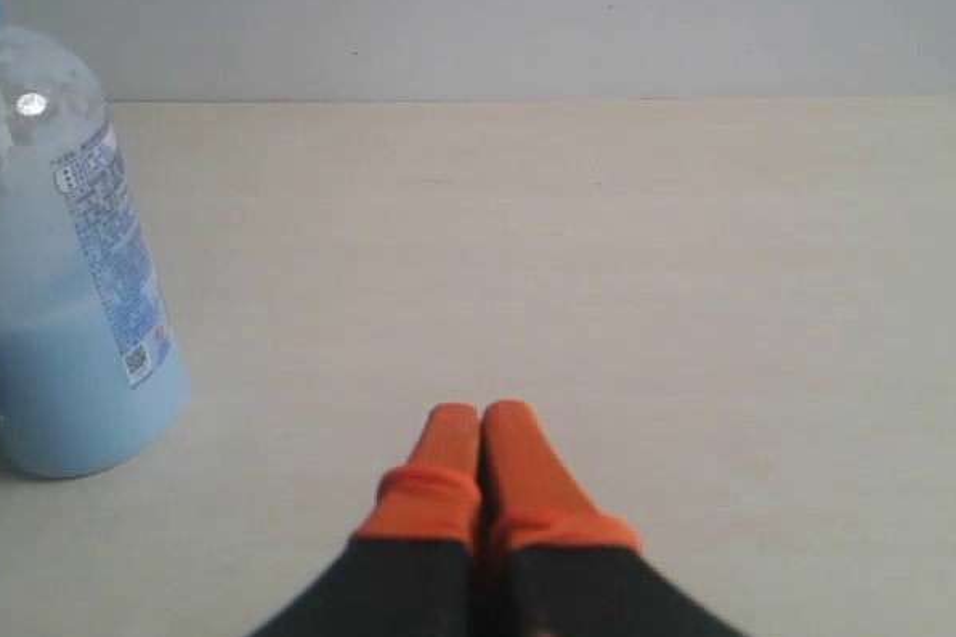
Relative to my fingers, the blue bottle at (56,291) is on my left.
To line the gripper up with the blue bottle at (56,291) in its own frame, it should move 16.1 cm left and 5.3 cm down.
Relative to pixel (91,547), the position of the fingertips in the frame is higher.
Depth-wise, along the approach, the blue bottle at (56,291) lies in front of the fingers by 18.7 cm.
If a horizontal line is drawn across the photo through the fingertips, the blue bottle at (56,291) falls above it.
